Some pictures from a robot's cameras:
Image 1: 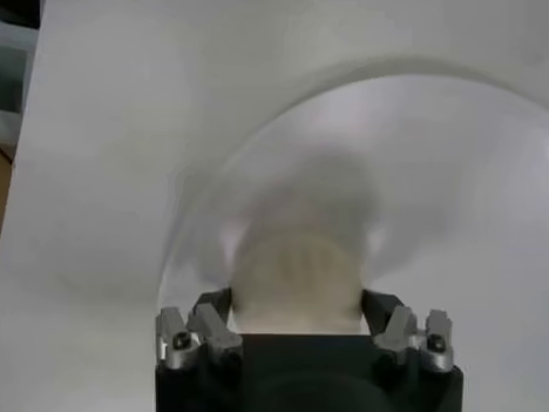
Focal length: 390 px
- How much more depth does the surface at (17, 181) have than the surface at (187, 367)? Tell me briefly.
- My estimate is 101 millimeters.
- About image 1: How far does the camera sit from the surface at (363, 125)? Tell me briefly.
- Approximately 241 millimeters.
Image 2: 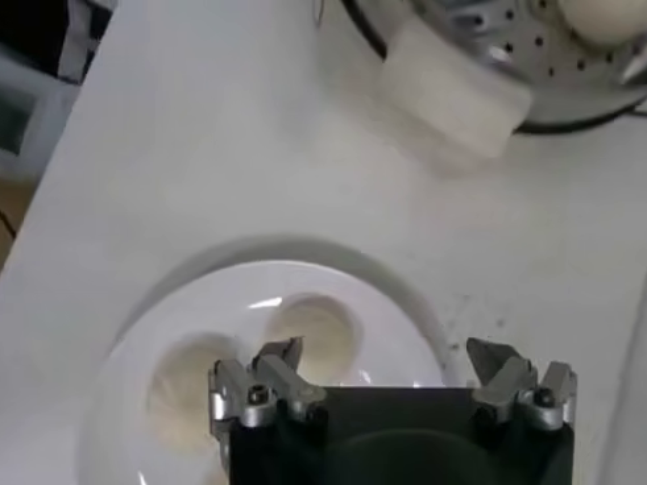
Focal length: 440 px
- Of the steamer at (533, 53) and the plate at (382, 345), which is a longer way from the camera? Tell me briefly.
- My answer is the plate.
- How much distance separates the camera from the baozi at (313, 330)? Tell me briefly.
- I'd say 402 millimeters.
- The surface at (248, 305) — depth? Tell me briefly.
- That's 397 millimeters.
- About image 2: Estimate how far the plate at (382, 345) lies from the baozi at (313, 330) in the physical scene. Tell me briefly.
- Somewhere around 65 millimeters.
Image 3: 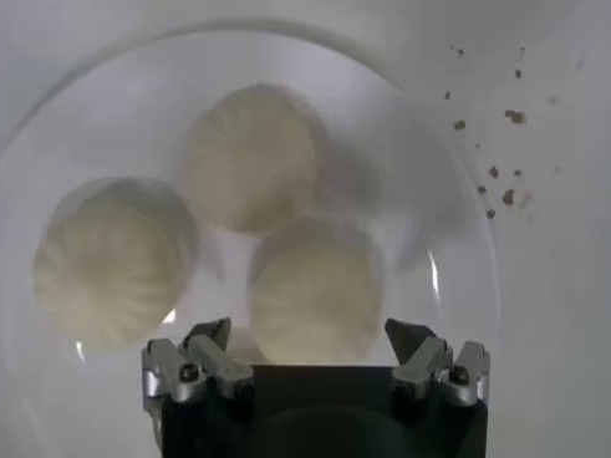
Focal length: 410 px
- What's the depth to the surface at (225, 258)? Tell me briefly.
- Its depth is about 257 millimeters.
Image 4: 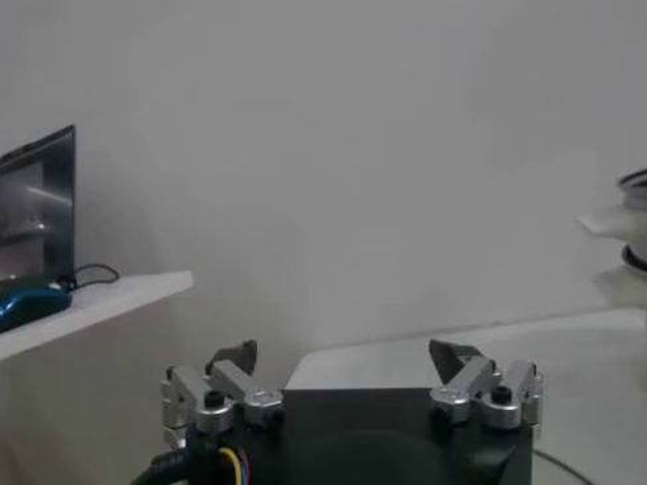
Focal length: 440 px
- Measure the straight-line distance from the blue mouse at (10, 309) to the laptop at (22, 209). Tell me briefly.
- approx 460 millimeters
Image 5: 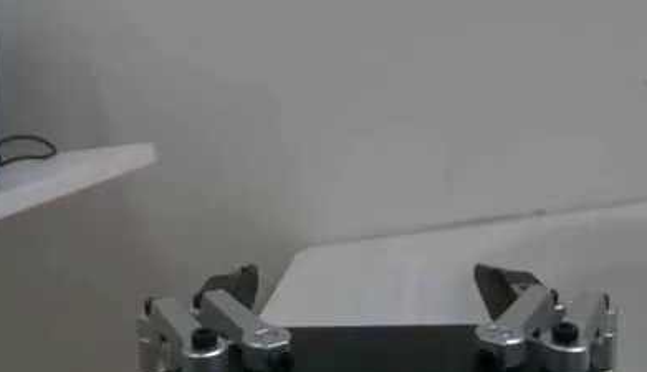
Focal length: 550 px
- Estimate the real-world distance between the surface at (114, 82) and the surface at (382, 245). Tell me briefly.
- 450 millimeters
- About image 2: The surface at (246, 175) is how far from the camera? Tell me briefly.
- The depth is 416 millimeters.
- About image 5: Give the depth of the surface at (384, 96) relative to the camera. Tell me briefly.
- Estimated at 711 millimeters.
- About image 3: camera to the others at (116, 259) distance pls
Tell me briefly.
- The camera is 218 millimeters from the others at (116, 259).
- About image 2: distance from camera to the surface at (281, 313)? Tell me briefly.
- It's roughly 400 millimeters from the lens.
